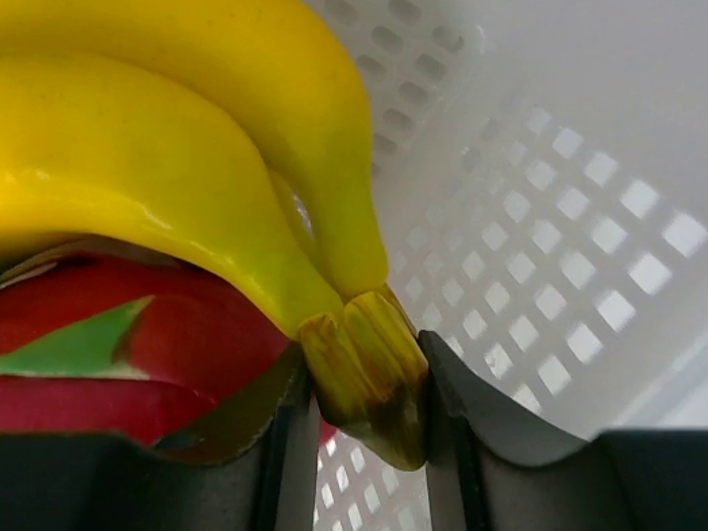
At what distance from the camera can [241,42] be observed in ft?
0.352

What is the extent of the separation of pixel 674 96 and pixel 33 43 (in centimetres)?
12.6

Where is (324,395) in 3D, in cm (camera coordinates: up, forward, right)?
(-2.8, 11.3, -0.6)

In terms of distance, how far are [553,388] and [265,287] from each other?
0.230ft

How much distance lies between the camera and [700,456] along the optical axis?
0.032 metres

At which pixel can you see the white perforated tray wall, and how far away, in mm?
(562, 212), 127 mm

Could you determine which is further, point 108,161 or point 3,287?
point 3,287

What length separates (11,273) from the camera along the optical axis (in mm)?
137

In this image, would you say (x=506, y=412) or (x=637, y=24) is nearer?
(x=506, y=412)

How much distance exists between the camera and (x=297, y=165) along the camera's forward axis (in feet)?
0.376

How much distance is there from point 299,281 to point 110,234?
0.039 meters

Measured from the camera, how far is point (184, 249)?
10.6 cm

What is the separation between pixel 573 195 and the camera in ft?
0.411

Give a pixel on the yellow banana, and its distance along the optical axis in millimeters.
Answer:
(141, 118), 101 millimeters

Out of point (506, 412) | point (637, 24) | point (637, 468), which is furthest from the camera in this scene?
point (637, 24)

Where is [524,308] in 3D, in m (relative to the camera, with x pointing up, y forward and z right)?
(-0.011, 0.131, 0.043)

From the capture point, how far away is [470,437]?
76 mm

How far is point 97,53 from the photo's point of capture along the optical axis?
10.6cm

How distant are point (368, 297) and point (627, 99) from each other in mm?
72
